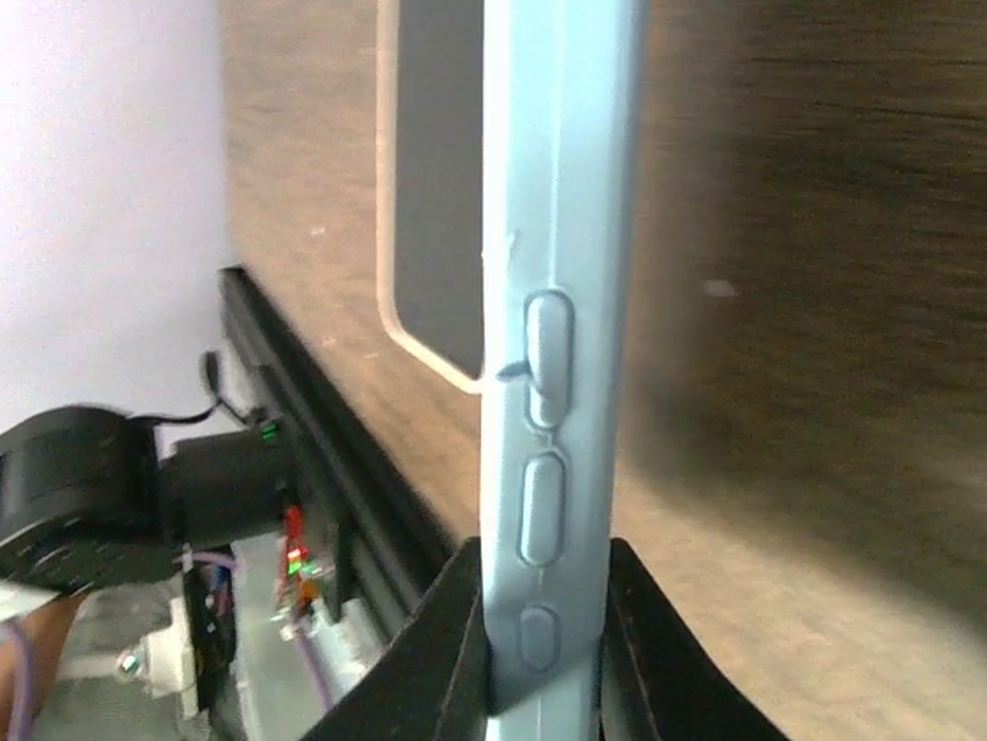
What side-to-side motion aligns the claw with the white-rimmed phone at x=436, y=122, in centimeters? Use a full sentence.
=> The TCP must translate sideways to align with the white-rimmed phone at x=436, y=122, by 3 cm left.
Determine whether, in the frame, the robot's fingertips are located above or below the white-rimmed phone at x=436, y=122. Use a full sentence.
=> The robot's fingertips appear below the white-rimmed phone at x=436, y=122 in the frame.
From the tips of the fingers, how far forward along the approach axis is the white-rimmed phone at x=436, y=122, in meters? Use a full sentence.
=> The approach depth from the fingertips to the white-rimmed phone at x=436, y=122 is about 0.12 m.
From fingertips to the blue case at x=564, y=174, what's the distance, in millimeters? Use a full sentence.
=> From the end effector fingertips to the blue case at x=564, y=174 it is 60 mm.
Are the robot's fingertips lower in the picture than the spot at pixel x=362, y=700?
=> No.
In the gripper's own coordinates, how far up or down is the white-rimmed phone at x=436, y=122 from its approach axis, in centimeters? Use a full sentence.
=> The up/down offset of the white-rimmed phone at x=436, y=122 from the tool axis, in the tool frame, is 4 cm up.
